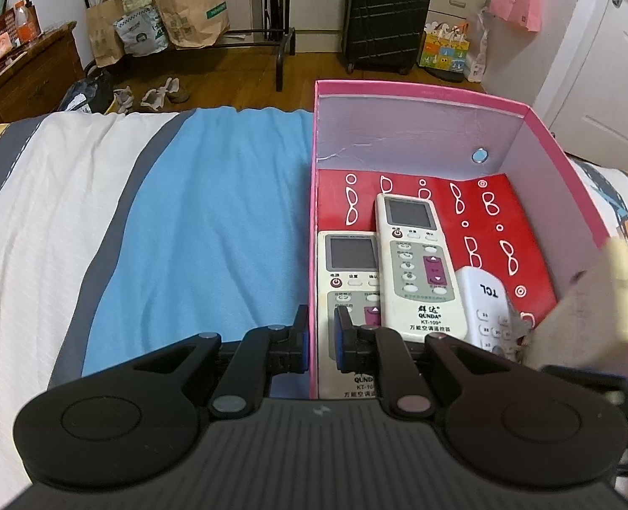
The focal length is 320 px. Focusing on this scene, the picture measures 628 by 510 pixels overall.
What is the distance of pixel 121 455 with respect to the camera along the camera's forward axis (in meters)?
0.04

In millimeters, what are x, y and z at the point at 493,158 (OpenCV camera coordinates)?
(186, -99, 278)

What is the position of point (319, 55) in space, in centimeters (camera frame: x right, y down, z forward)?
(2.3, -99.1, 134.8)

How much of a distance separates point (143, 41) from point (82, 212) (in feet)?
3.94

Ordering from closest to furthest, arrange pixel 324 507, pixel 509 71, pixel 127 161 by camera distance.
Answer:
pixel 324 507 < pixel 127 161 < pixel 509 71

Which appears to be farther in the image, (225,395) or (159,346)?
(159,346)

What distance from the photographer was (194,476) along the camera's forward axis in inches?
1.61

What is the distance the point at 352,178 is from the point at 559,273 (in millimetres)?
204

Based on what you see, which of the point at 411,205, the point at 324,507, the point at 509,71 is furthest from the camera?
the point at 509,71

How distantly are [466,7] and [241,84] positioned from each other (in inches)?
47.43

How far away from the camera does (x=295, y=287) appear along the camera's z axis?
25.0 centimetres

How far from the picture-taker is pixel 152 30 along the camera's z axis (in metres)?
0.94

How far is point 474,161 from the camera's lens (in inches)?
11.16

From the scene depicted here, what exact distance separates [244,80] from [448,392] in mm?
1416

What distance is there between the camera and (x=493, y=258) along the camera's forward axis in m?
0.24

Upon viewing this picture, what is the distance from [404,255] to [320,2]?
1.47 metres

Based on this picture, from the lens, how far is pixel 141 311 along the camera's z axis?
23.0 centimetres

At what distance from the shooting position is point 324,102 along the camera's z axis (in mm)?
238

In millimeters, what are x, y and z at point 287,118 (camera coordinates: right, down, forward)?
(-34, -171, 371)

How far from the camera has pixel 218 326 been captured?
22.9cm

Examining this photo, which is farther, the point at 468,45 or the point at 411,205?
the point at 468,45

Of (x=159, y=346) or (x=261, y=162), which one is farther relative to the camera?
(x=261, y=162)

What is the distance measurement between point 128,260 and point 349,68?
1.36m
